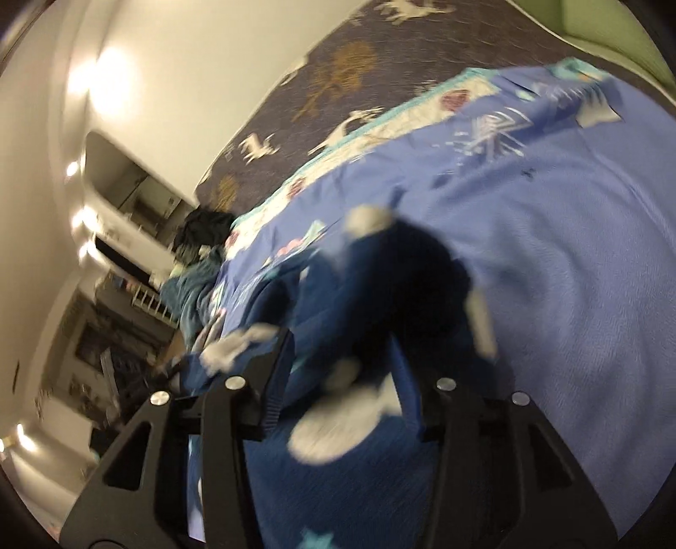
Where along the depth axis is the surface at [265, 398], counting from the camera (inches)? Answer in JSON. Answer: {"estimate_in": 2.8}
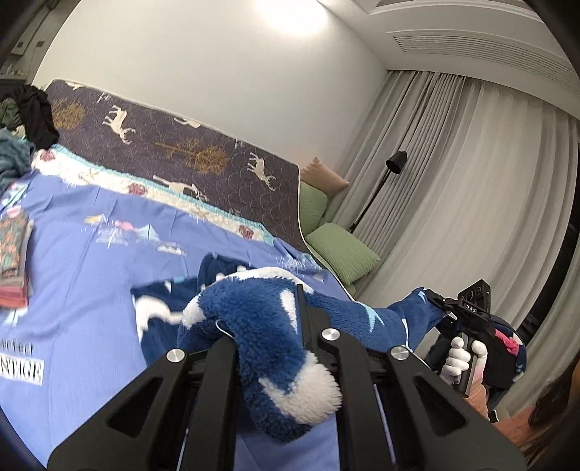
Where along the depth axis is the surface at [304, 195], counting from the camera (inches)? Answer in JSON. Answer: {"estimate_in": 65.6}
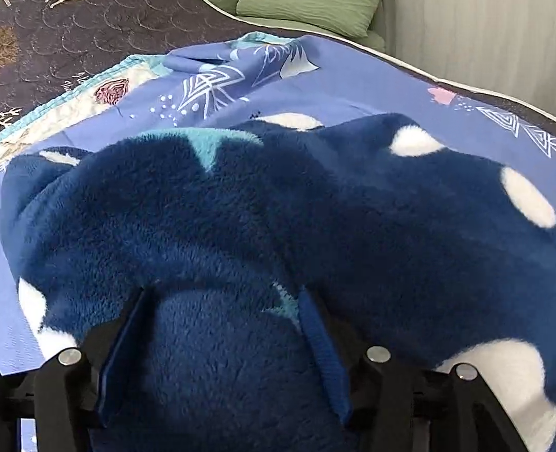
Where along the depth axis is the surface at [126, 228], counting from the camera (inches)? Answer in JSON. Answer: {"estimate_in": 4.0}
